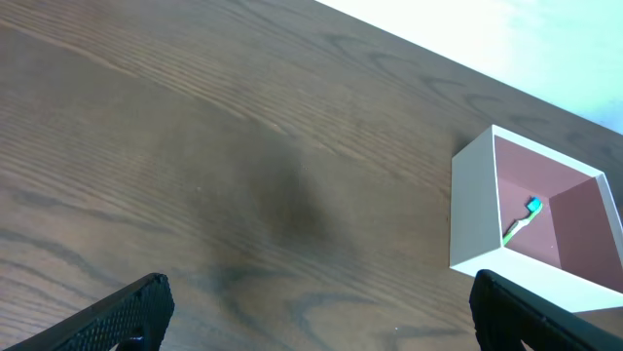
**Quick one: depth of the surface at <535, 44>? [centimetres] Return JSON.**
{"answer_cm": 58.2}

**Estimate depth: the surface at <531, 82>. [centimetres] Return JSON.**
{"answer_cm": 64.8}

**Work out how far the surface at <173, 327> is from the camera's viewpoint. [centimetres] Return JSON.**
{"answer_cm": 30.2}

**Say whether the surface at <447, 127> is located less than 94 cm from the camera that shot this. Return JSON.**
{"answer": true}

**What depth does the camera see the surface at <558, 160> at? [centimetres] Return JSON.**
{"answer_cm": 45.5}

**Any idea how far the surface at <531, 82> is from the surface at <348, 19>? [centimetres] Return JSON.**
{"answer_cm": 39.8}

